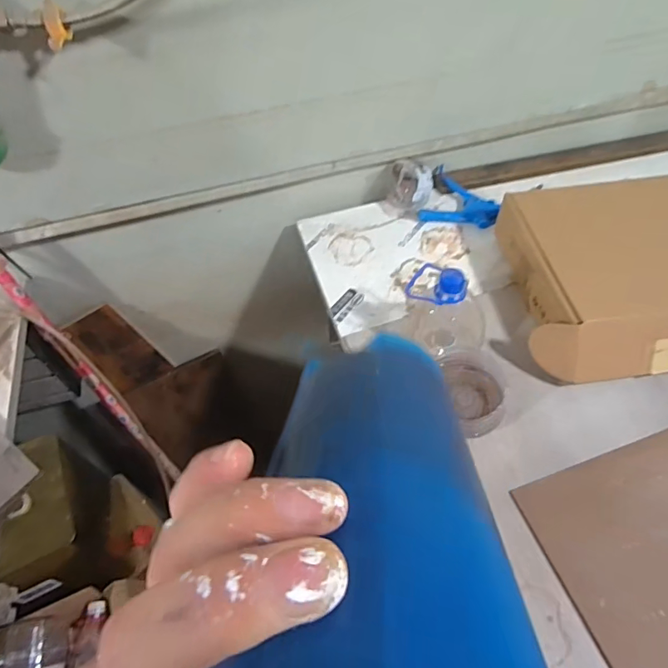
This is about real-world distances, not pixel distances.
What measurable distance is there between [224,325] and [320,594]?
102.5 centimetres

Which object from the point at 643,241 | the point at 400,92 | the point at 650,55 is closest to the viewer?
the point at 643,241

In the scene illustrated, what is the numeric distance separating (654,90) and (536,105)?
0.242 m

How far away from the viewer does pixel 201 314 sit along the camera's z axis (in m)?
1.047

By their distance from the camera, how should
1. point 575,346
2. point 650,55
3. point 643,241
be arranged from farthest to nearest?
point 650,55, point 643,241, point 575,346

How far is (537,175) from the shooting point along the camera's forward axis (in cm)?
90.4

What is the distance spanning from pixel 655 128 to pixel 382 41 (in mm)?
651

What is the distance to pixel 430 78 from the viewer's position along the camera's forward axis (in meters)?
0.743

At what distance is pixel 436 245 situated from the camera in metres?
0.821

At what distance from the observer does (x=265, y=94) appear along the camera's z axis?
70.2 centimetres

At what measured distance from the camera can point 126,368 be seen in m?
1.036

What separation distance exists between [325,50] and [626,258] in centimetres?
51.8

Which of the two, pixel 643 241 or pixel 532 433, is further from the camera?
pixel 643 241

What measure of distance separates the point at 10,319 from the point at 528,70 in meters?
0.963

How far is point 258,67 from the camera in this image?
66.4cm

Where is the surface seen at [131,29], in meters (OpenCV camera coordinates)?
(-0.240, -0.361, 0.566)

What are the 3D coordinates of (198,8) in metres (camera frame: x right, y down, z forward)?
(-0.163, -0.390, 0.573)

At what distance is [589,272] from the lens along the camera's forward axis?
0.650 m

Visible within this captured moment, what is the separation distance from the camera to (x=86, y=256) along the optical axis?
2.850ft

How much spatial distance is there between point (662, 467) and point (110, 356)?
97.4 cm

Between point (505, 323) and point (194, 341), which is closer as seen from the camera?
point (505, 323)

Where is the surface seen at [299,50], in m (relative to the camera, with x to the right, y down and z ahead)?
(-0.049, -0.400, 0.673)
